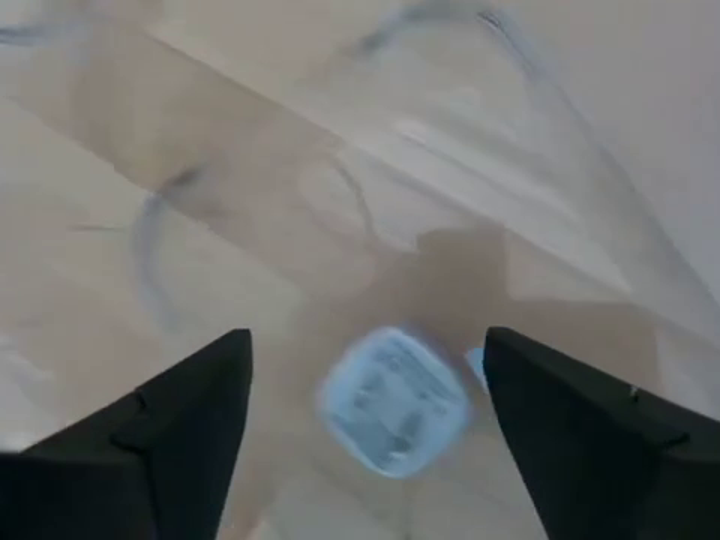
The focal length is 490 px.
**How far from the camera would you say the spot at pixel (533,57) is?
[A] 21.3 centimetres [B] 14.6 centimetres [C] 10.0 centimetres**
[B]

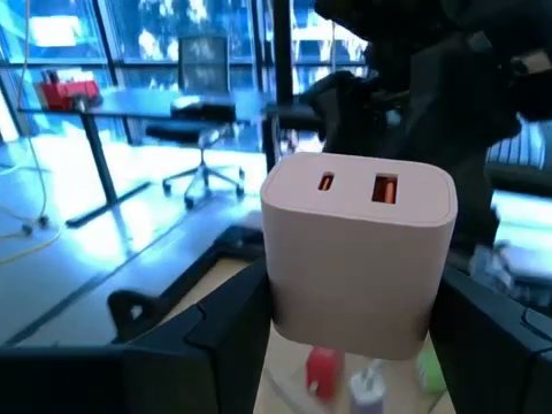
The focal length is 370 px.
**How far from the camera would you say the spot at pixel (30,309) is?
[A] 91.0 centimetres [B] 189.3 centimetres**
[B]

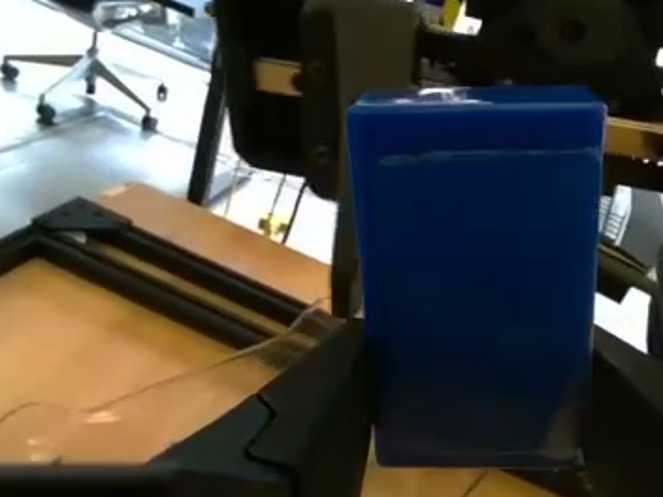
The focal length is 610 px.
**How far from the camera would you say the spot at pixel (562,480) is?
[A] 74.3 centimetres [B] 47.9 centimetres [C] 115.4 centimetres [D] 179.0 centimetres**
[B]

